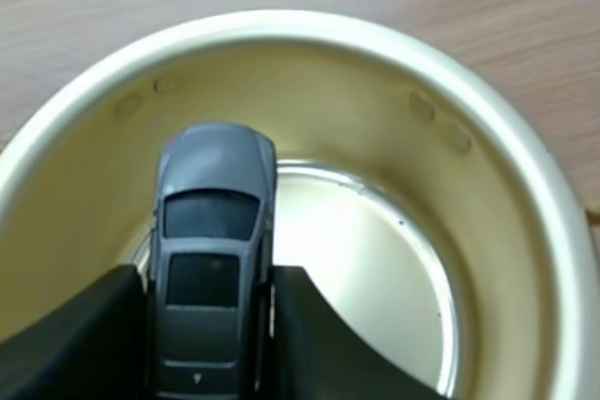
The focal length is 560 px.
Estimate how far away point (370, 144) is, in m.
0.199
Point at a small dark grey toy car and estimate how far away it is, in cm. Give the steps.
Location: (209, 276)
Endpoints: (148, 285), (270, 289)
Apparent size = sqrt((270 - 148)^2 + (289 - 285)^2) = 122 px
Physical size ≈ 2.3 cm
Distance from the camera = focal length * physical size / apparent size = 560 * 2.3 / 122 = 10.6 cm
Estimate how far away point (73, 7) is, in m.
0.295
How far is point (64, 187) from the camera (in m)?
0.179
